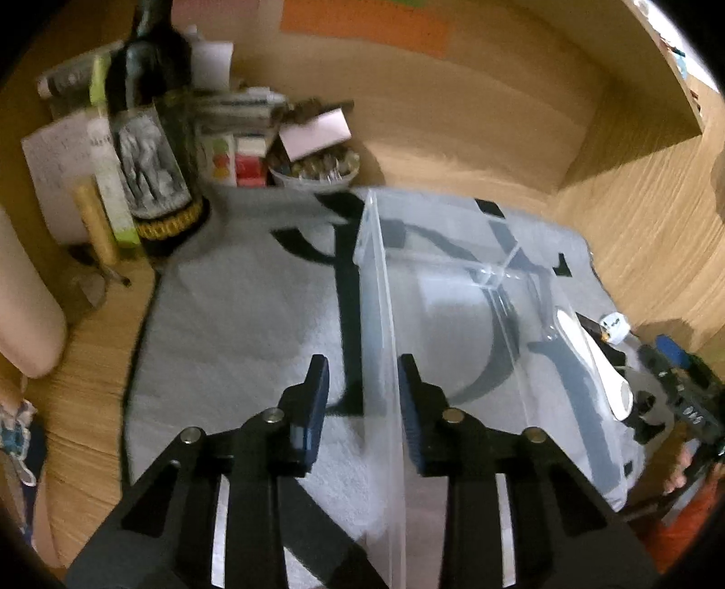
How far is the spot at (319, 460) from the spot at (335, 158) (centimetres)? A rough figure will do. The distance is about 29 cm.
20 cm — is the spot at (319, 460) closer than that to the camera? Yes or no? Yes
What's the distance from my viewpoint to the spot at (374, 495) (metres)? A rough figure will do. The camera is 0.13 m from the spot at (374, 495).
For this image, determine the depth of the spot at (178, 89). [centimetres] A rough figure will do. 12 cm or so.
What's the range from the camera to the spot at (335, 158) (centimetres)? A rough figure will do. Its depth is about 29 cm.
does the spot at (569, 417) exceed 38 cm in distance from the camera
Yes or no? No
